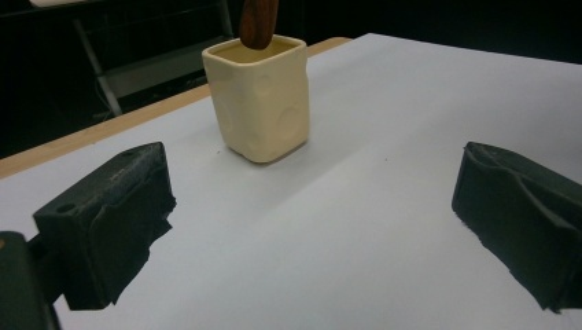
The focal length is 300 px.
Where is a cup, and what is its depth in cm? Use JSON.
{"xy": [258, 96], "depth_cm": 26.3}
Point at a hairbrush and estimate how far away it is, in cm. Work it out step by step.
Location: (258, 22)
Edge pixels: (240, 24), (275, 24)
Apparent size = 275 − 240 = 35 px
Actual size ≈ 3.3 cm
Distance = focal length × actual size / apparent size = 300 × 3.3 / 35 = 28.3 cm
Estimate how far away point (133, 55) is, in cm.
168.0
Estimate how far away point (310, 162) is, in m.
0.317
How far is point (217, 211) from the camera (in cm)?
26.9
